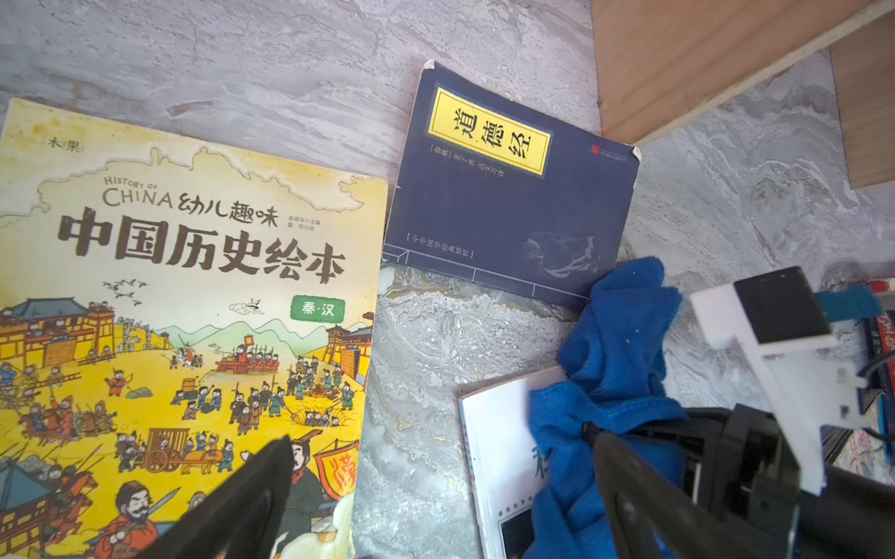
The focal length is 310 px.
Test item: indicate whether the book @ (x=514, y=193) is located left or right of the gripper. right
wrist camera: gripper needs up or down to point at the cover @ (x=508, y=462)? down
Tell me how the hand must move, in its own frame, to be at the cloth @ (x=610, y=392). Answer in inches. right: 4.4, down: 2.8, forward: 3.6
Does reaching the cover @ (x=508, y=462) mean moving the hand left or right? right
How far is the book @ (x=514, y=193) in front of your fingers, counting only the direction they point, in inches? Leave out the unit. 6.7
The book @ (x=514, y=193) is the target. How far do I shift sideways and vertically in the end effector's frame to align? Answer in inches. right: 2.1, up: 1.3
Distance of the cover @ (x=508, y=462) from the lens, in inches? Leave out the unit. 8.8
